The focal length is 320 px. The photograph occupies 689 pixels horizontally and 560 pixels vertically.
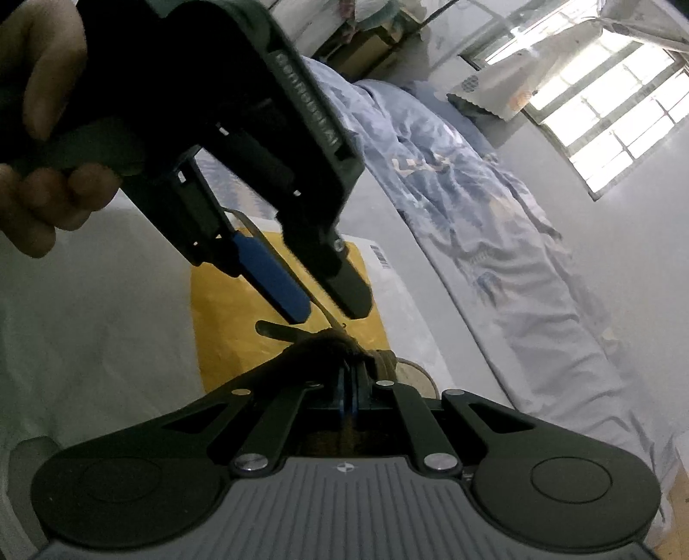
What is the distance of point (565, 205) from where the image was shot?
1.066 meters

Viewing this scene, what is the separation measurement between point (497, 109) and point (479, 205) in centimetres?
67.6

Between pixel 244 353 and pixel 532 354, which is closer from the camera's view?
pixel 244 353

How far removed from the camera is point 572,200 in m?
1.046

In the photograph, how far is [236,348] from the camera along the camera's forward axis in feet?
0.699

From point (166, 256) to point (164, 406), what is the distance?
0.335ft

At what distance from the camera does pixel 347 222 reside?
0.436m

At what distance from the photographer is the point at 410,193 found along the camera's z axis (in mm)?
715

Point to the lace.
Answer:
(332, 323)

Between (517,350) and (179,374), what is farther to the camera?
(517,350)

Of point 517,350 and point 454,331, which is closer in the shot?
point 454,331

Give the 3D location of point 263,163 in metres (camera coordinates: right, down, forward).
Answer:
(-0.028, -0.045, 0.105)

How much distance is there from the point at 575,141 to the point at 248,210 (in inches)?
59.51

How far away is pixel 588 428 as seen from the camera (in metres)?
0.590

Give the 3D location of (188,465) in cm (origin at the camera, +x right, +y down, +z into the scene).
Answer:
(-3.0, 3.4, 5.1)

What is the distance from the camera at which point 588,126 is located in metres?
1.023

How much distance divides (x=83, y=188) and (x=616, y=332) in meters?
1.352

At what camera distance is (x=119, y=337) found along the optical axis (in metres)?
0.153
